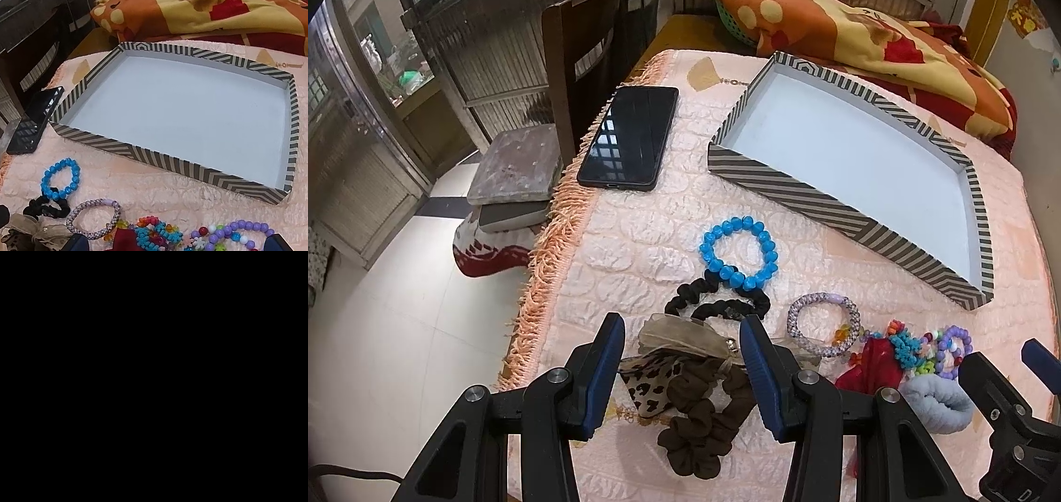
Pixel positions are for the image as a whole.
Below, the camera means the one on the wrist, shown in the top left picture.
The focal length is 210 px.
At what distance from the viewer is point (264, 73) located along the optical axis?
31.7cm

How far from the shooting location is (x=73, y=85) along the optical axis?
1.331 ft

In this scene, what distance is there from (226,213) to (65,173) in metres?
0.212

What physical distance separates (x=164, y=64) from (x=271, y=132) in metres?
0.229

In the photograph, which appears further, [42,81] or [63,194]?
[42,81]

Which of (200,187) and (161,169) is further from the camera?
(161,169)

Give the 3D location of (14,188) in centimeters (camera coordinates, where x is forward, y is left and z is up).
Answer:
(25.8, 21.7, -8.1)

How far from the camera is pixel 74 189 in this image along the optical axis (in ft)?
0.790

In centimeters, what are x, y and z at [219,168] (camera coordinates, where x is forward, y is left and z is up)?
(23.0, -7.7, -4.9)

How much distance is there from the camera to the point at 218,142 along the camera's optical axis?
25.5 centimetres

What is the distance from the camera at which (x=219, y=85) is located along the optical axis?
33.0cm

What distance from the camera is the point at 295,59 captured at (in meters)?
0.355

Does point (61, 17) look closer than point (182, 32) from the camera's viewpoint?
No

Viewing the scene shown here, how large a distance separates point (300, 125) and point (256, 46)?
0.704 ft

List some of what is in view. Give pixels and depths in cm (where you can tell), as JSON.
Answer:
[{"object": "blue bead bracelet", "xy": [61, 179]}, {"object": "striped tray", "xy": [171, 167], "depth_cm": 22.2}, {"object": "lilac woven bracelet", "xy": [94, 219]}, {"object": "folded orange blanket", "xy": [232, 18], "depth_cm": 37.2}]

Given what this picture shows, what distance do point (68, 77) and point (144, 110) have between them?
0.742ft

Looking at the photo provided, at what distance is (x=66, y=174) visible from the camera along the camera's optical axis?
26.1cm

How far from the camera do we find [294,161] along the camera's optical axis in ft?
0.611
